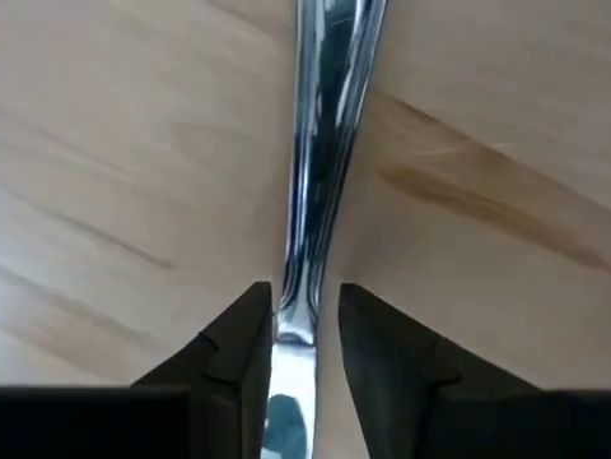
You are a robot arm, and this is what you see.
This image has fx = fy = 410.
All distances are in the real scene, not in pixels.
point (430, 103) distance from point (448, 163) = 1.6cm.
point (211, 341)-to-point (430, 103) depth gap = 3.2cm.
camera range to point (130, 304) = 12.7cm.
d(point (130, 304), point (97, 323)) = 1.5cm.
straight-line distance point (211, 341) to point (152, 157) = 6.1cm.
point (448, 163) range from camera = 10.6cm.
